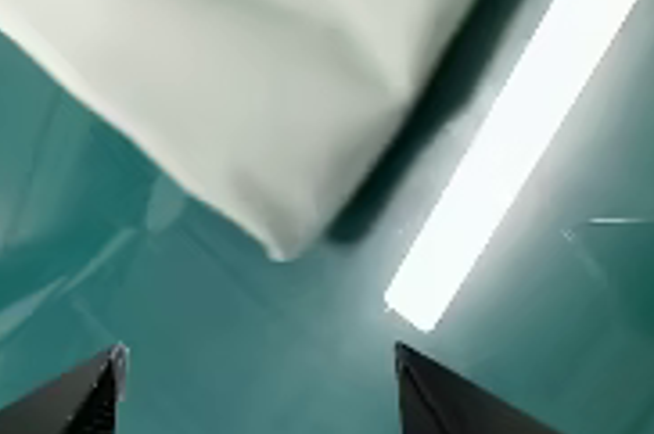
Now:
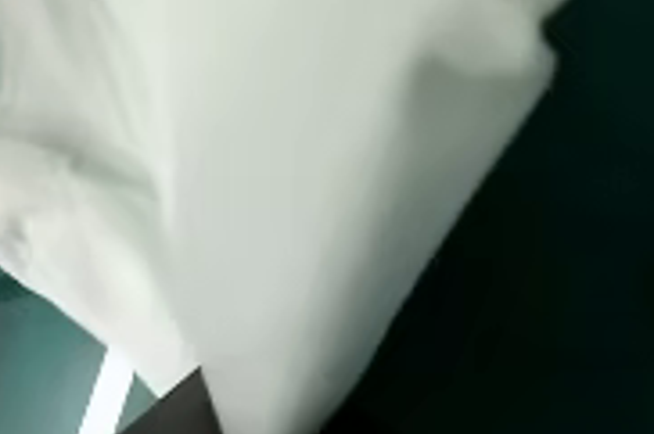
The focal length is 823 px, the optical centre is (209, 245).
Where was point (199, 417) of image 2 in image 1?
on the gripper
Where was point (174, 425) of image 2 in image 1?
on the gripper
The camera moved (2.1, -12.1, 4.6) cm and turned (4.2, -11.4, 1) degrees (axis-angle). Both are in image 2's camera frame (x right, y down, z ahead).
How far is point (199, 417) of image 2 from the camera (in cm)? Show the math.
Same point in image 1: it moves with the camera, so can't triangulate
Depth by eye ≈ 13.0 cm
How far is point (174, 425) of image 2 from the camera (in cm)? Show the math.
Same point in image 1: it moves with the camera, so can't triangulate
Depth by eye ≈ 12.7 cm
